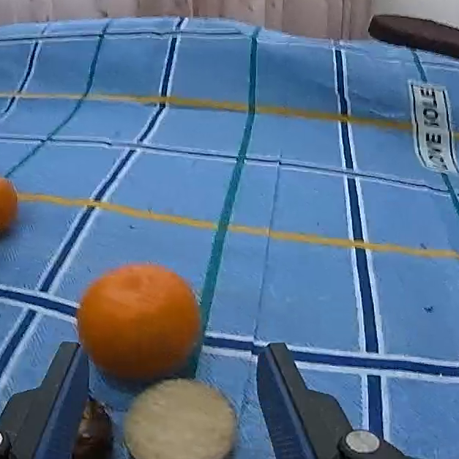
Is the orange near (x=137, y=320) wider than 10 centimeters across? No.
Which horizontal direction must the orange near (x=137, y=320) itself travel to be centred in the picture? right
